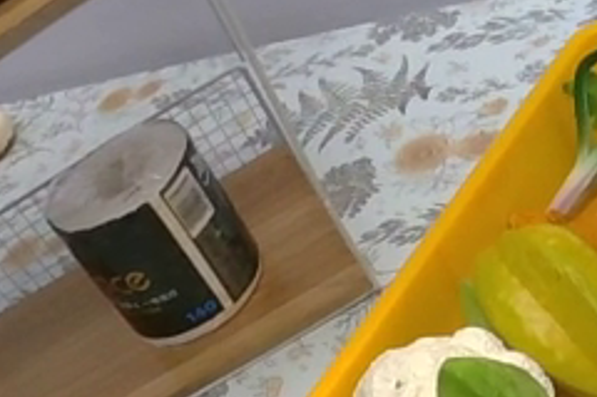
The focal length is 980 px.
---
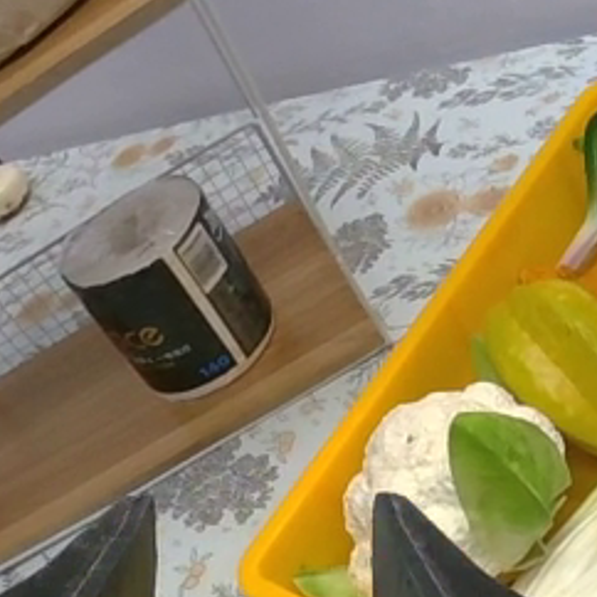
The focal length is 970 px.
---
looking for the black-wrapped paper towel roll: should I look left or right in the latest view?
left
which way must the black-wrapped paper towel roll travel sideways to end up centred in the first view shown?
right
